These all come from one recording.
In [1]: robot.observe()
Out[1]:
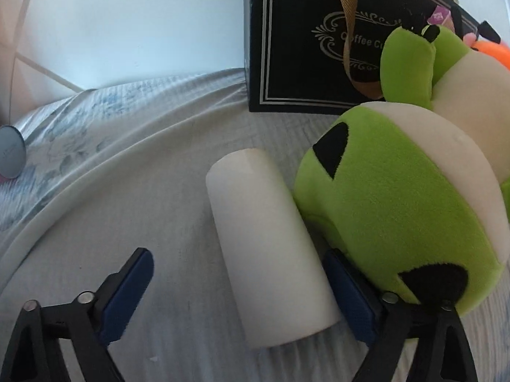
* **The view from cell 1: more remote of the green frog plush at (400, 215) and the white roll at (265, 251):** the white roll
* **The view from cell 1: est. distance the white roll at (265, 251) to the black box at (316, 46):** 17.4 cm
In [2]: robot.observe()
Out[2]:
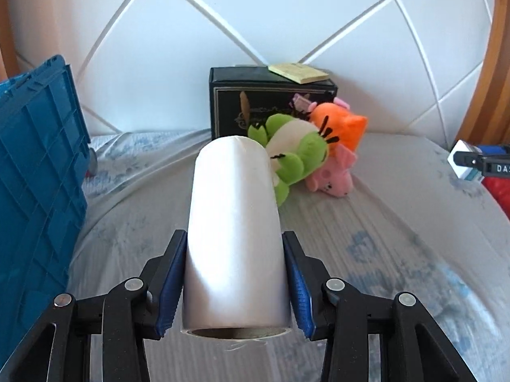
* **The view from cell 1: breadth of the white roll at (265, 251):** 4.2 cm
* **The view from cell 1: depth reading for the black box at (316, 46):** 16.0 cm
